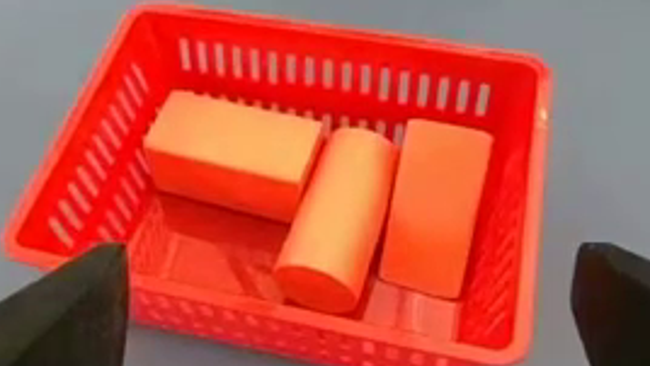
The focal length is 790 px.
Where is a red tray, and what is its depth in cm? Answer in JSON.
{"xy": [333, 73], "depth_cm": 27.9}
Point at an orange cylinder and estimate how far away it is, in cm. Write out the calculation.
Position in the image: (338, 221)
Edge pixels: (301, 205), (378, 234)
Size in the image = √((378 - 301)² + (234 - 205)²) = 82 px
True size ≈ 2.7 cm
Depth = focal length · true size / size in the image = 790 · 2.7 / 82 = 26.0 cm
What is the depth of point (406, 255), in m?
0.260
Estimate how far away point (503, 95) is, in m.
0.262
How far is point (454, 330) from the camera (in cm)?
25.2
